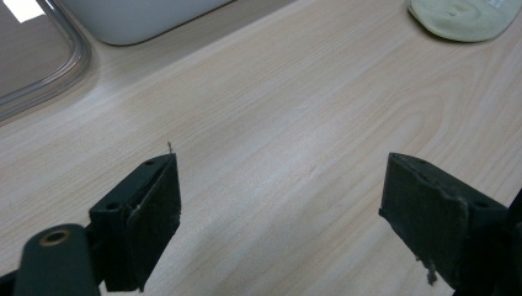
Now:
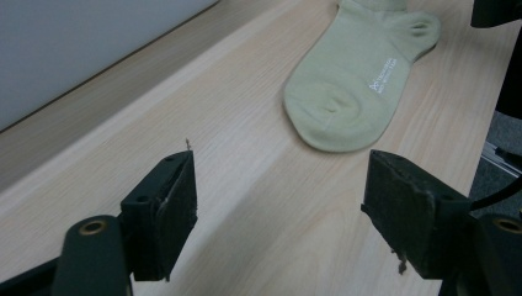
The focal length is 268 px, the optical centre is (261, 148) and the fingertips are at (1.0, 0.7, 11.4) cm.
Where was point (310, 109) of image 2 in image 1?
[433, 10]
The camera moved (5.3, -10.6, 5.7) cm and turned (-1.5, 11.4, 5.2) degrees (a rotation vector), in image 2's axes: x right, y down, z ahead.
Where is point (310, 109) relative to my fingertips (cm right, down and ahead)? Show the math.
Same point in image 1: (433, 10)
Lens distortion: small
Without the rotation = (433, 10) rotated by (1.5, -11.4, -5.2) degrees = (355, 3)
Parallax in y = 3 - 109 = -106 px
Pixels from centre = 3 - 148 = -145 px
Depth = (focal length * move down - pixels from centre * move ahead) / parallax = (268 * (-10.6) - (-145) * 5.7) / (-106) = (-2840.8 - (-826.5)) / (-106) = -2014.3 / (-106) = 19.0 cm
Right of the camera = (x - centre x) * depth / focal length = (310 - 261) * 19.0 / 268 = 3.5 cm
Down from the camera = (y - centre y) * depth / focal length = (109 - 148) * 19.0 / 268 = -2.8 cm
Offset = (right, down, depth) - fingertips = (3.5, -2.8, 19.0) - (1.0, 0.7, 11.4) = (2.5, -3.5, 7.6) cm
Between the fingers? no
